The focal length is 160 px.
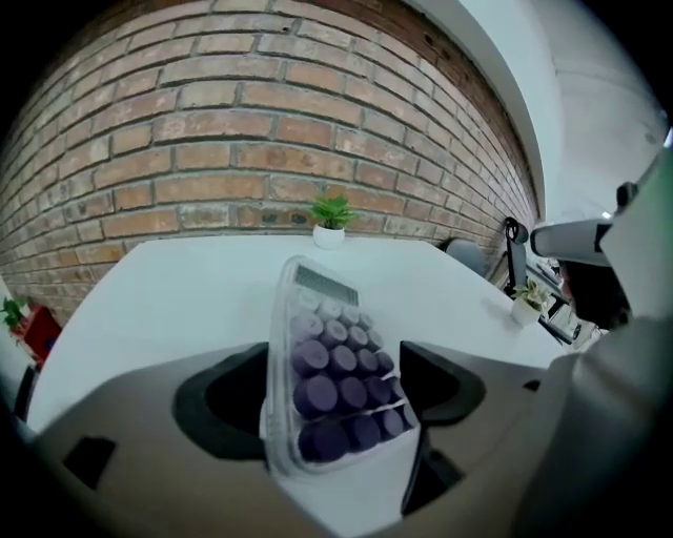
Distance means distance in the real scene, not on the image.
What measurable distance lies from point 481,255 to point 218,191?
1036 mm

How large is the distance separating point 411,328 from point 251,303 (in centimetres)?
19.5

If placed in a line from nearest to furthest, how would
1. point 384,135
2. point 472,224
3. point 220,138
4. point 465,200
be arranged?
point 220,138
point 384,135
point 465,200
point 472,224

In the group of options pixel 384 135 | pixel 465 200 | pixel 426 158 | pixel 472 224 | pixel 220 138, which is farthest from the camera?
pixel 472 224

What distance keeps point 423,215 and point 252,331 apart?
525 millimetres

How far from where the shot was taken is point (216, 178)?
0.737ft

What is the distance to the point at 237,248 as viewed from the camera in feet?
0.838

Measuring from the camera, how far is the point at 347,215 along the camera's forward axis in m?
0.279

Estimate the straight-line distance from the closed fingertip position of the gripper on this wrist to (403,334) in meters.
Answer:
0.096

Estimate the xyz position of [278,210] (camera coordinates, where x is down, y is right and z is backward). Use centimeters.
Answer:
(-11.7, -11.9, -30.2)

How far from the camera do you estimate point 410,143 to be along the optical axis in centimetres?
31.1

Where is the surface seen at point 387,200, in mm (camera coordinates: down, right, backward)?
(-175, 130, -378)

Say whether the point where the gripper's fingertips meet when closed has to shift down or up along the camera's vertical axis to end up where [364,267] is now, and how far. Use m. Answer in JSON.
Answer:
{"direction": "up", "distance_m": 0.055}

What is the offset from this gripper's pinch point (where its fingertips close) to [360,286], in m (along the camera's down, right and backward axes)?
(-0.026, 0.027, -0.121)

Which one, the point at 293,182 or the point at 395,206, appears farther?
the point at 395,206

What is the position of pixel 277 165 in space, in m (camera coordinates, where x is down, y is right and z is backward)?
(-0.192, -0.111, -0.255)

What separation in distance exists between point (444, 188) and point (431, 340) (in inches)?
19.26

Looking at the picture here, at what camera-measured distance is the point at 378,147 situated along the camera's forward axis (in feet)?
0.975

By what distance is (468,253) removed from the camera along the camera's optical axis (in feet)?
1.927

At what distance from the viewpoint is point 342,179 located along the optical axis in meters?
0.313

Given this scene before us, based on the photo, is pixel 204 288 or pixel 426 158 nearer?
pixel 204 288

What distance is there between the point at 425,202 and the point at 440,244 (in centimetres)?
22.2

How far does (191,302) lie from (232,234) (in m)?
0.188

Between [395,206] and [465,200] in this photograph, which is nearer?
[395,206]

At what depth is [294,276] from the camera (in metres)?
0.120

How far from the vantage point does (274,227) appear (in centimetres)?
31.8

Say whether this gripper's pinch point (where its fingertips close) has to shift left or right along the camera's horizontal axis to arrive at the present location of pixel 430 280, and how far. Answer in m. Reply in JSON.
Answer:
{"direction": "right", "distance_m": 0.178}
